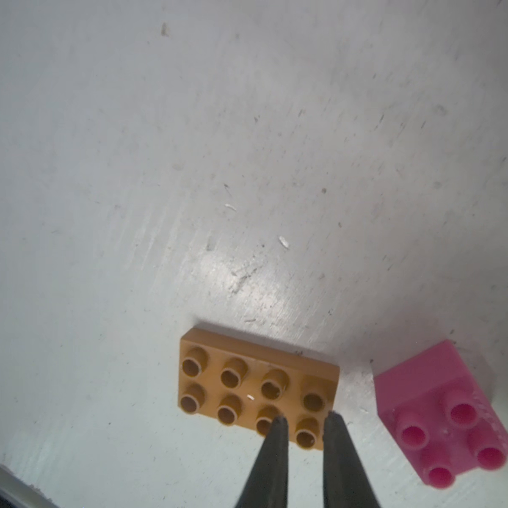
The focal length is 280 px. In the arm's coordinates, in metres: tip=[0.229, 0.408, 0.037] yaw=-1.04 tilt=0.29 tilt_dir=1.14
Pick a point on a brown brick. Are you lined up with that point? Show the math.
Brown brick: pixel (256, 386)
Where the gripper would land: (296, 395)
Offset right in the picture ≈ -0.016 m
Offset up in the picture ≈ 0.001 m
Picture right, in the arm's axes = (cos(yaw), sin(yaw)) = (cos(-1.04), sin(-1.04)) = (0.506, -0.862)
Picture up, in the arm's axes = (-sin(yaw), cos(yaw)) = (0.862, 0.506)
Move = offset right · picture right + offset up · picture up = -0.016 · (0.506, -0.862) + 0.001 · (0.862, 0.506) = (-0.007, 0.014) m
New position = tip + move = (0.229, 0.408) + (-0.007, 0.014) = (0.222, 0.422) m
Length of the move = √((-0.007)² + 0.014²) = 0.016 m
Lined up (within 0.02 m)? 0.016 < 0.02, so yes
